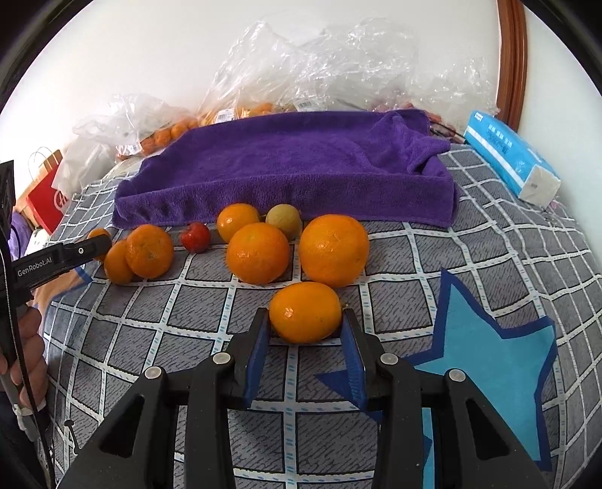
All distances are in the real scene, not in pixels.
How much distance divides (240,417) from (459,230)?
20.1 centimetres

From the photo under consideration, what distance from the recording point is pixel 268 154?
0.270 meters

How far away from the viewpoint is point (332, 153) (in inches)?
9.97

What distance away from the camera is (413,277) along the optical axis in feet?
0.461

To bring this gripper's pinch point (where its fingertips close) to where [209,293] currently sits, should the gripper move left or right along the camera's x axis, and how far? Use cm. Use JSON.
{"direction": "left", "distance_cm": 6.5}

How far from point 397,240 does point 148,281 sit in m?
0.195

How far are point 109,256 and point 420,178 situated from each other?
0.844ft

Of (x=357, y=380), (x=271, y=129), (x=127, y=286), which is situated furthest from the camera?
(x=271, y=129)

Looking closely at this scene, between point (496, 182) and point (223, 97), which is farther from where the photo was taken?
point (223, 97)

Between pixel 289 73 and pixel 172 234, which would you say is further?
pixel 289 73

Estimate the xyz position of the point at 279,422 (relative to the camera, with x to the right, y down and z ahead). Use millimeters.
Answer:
(-12, 76, 86)

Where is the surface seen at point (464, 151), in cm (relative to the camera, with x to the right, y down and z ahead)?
(22.4, -14.8, 24.5)

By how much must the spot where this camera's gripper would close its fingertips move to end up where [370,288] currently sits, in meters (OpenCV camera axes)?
(0.039, -0.017, 0.008)

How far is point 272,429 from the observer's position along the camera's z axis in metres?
0.084

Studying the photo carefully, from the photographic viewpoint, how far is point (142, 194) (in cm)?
17.5

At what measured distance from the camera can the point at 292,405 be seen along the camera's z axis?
0.091 m

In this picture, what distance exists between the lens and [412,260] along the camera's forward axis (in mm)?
148

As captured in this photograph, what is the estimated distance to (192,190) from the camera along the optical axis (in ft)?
0.561

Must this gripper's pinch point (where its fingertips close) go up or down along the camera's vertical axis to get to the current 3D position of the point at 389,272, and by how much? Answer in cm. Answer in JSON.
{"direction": "up", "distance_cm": 2.6}

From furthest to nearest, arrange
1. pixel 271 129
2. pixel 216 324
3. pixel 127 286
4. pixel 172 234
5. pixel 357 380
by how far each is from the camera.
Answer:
pixel 271 129 → pixel 172 234 → pixel 127 286 → pixel 216 324 → pixel 357 380

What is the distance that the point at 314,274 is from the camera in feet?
0.423

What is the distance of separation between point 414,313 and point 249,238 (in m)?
0.109

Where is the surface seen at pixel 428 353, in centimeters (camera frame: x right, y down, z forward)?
(6.6, 5.2, 10.4)

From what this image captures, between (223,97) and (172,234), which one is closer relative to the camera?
(172,234)

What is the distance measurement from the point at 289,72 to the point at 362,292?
41.5 centimetres

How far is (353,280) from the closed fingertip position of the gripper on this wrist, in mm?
35

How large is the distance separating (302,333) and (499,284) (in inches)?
5.56
